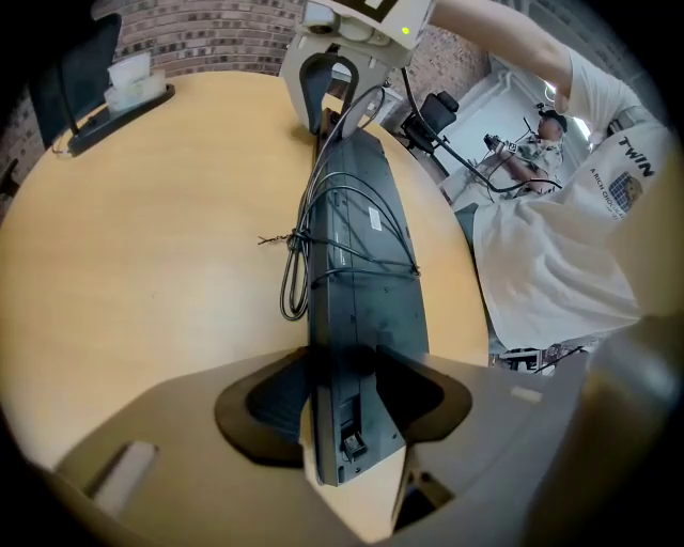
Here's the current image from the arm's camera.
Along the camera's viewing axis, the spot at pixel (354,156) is 154 millimeters out.
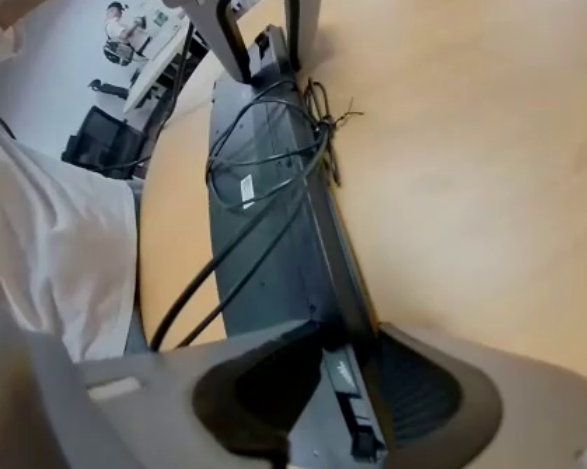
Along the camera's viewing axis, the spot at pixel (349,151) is 153 millimeters out.
